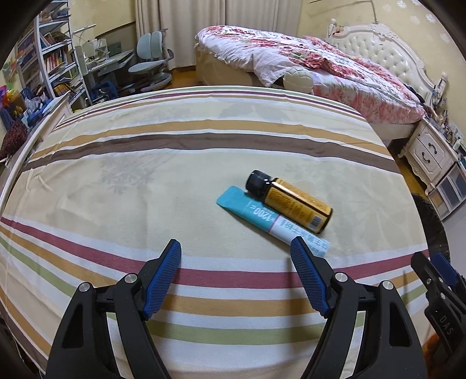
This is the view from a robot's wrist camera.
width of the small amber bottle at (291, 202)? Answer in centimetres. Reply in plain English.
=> It's about 2.4 cm across.
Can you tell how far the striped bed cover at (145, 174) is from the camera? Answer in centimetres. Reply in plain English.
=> It's roughly 16.5 cm from the lens.
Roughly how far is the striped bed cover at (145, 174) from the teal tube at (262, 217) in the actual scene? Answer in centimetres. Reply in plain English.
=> I get 12.2 cm.
